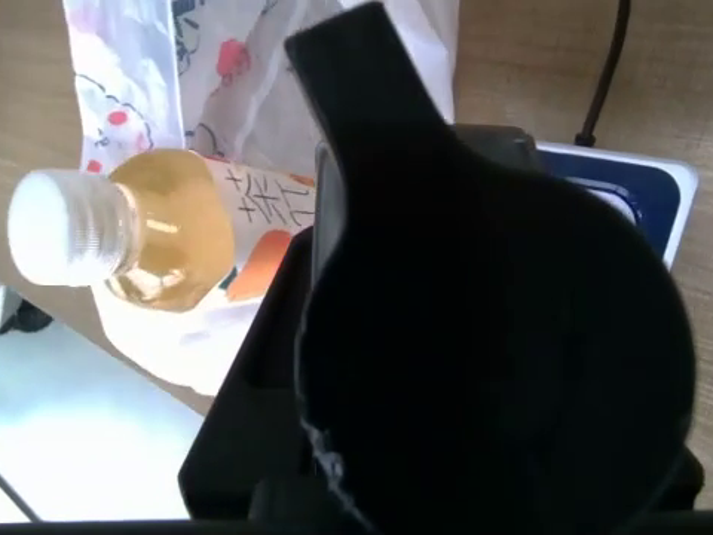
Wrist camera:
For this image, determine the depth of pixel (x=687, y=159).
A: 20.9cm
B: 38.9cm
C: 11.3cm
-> A
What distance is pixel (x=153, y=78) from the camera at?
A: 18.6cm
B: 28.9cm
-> B
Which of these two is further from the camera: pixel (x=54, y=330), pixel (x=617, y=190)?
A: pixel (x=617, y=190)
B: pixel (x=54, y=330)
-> B
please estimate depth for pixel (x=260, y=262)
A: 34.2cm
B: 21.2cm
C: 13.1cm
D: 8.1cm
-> B
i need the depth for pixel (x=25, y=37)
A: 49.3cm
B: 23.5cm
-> A
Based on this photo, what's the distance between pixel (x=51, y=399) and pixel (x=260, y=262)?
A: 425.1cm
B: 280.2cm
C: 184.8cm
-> C
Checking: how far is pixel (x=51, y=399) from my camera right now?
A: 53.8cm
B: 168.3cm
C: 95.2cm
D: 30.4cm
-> B
